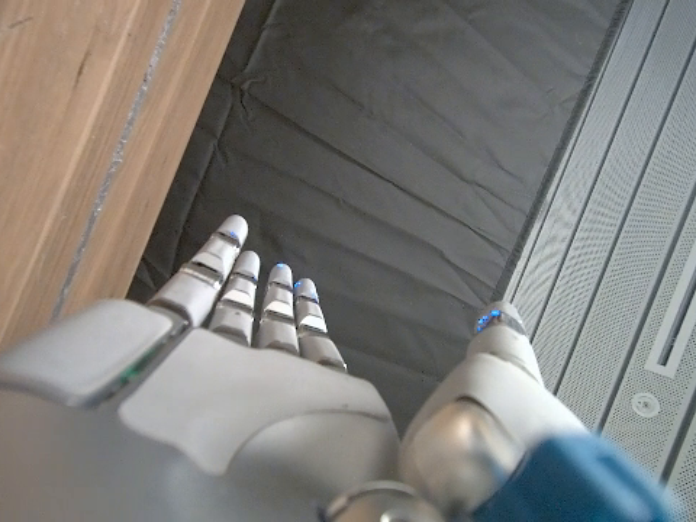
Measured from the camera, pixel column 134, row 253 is twenty-three inches away.
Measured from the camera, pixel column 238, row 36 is twenty-six inches away.
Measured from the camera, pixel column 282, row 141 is twenty-seven inches away.
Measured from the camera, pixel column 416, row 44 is thirty inches away.
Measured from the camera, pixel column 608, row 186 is sixty inches away.
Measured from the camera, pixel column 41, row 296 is fourteen inches away.
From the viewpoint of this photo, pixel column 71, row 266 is fifteen inches away.
